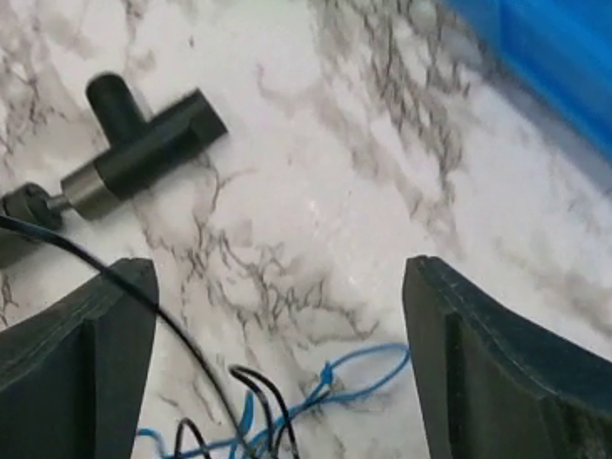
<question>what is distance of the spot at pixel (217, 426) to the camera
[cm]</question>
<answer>Approximately 25.9 centimetres</answer>
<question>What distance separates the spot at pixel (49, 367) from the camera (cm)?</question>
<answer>Approximately 9.0 centimetres</answer>
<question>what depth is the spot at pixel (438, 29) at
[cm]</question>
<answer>Approximately 30.1 centimetres</answer>
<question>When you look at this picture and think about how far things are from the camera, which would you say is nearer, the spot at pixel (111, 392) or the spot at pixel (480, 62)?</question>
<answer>The spot at pixel (111, 392)</answer>
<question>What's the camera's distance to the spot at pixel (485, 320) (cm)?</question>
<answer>Approximately 10.1 centimetres</answer>
